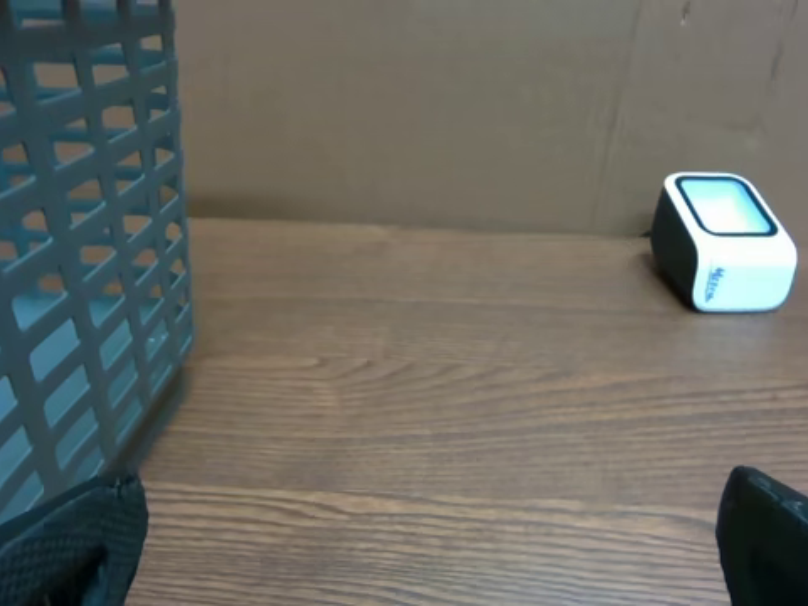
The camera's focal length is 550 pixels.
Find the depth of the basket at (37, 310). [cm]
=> ~20.6 centimeters
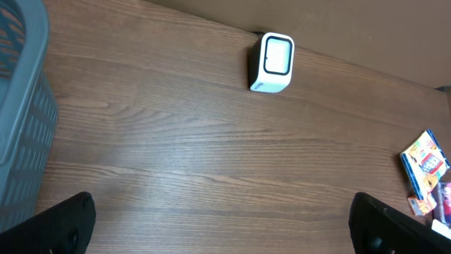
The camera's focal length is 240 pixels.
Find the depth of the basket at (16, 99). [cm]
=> ~19.5 centimeters
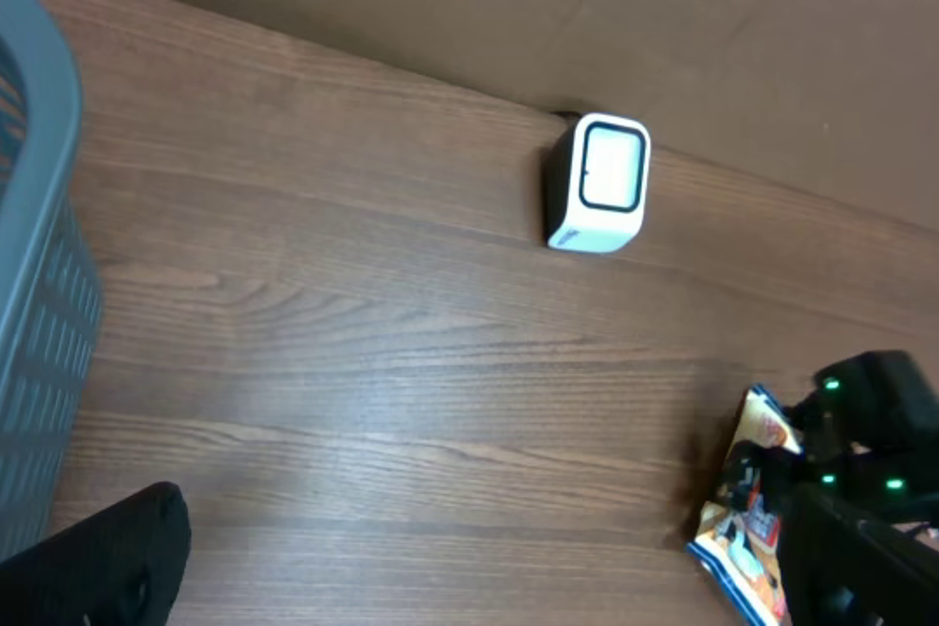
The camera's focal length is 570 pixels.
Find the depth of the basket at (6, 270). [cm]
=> ~19.4 centimeters
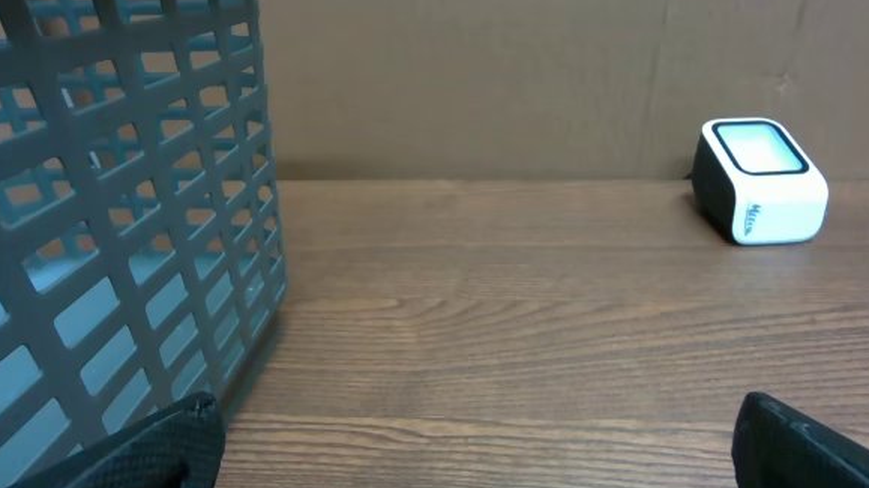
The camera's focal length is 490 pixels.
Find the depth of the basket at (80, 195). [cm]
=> ~15.9 centimeters
